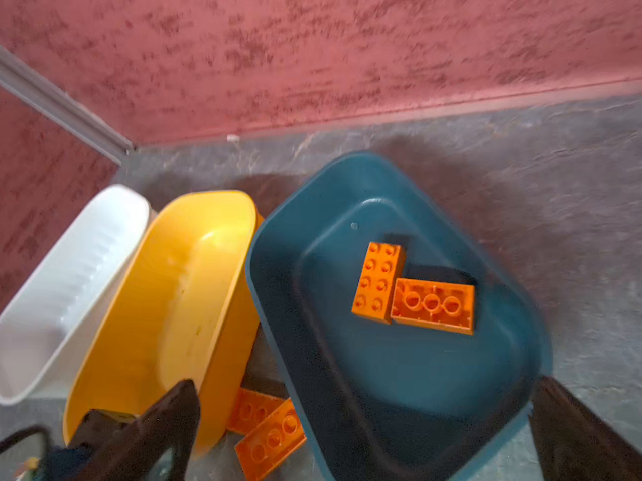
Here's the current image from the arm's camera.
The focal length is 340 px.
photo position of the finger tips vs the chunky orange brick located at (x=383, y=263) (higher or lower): lower
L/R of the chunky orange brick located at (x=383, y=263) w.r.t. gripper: right
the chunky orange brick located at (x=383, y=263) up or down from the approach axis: down
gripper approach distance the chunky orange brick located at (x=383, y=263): 7.4 in
